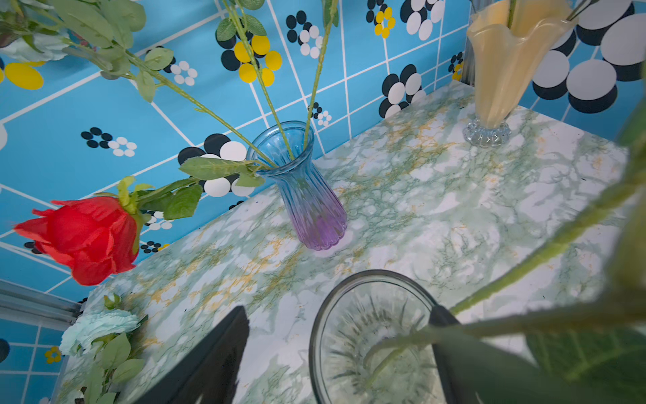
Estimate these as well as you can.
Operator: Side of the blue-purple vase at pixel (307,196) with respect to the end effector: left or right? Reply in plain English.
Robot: Horizontally, the blue-purple vase at pixel (307,196) is offset from the gripper to the left.
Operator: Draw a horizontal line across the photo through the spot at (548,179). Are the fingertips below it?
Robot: Yes.
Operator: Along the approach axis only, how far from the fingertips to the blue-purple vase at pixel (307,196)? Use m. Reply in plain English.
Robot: Looking down the gripper's axis, the fingertips are behind the blue-purple vase at pixel (307,196) by 0.252 m.
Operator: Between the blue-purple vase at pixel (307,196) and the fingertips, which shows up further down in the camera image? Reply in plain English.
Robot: In the camera image, the fingertips appear further down.
